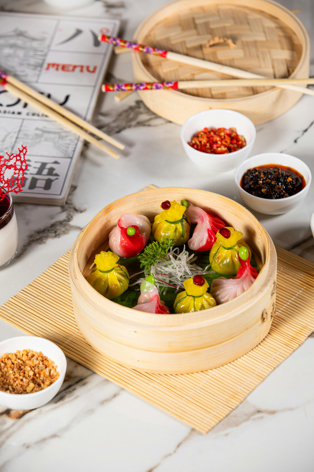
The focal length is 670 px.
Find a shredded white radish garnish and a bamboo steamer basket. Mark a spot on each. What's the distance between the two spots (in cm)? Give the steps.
Shredded white radish garnish: at (174, 270), depth ~ 60.4 cm
Bamboo steamer basket: at (173, 330), depth ~ 53.5 cm
Offset in the image plane ~ 4.4 cm
Depth offset = 60.4 - 53.5 = 6.9 cm
Distance = sqrt(offset in the image plane**2 + depth offset**2) = sqrt(4.4**2 + 6.9**2) = 8.2 cm
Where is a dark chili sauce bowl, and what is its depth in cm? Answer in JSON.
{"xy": [272, 201], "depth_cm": 66.9}
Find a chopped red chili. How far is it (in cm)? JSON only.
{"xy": [218, 140], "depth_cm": 73.2}
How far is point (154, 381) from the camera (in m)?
0.577
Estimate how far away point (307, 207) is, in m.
0.717
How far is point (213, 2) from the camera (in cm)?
88.6
